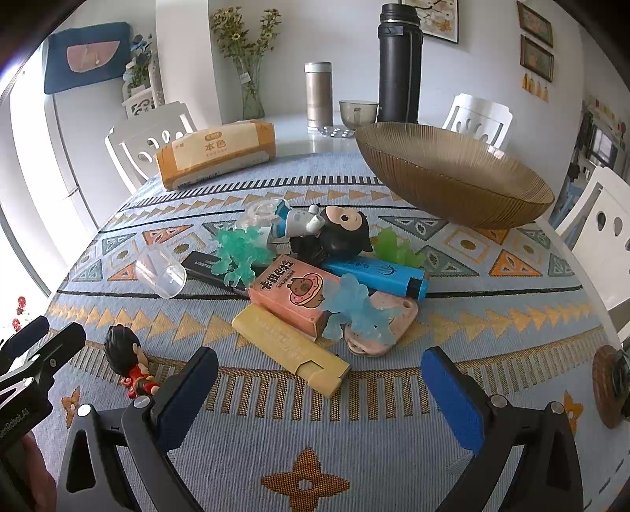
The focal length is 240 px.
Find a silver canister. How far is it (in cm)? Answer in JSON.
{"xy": [318, 71], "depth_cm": 42.4}
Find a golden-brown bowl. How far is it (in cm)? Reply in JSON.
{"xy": [462, 191], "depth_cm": 15.7}
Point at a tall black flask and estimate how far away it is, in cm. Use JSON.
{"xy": [403, 107], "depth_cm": 43.9}
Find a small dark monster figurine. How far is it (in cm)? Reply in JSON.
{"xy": [344, 233], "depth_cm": 15.6}
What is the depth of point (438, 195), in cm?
17.8
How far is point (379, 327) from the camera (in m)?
0.13
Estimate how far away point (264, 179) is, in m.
0.32
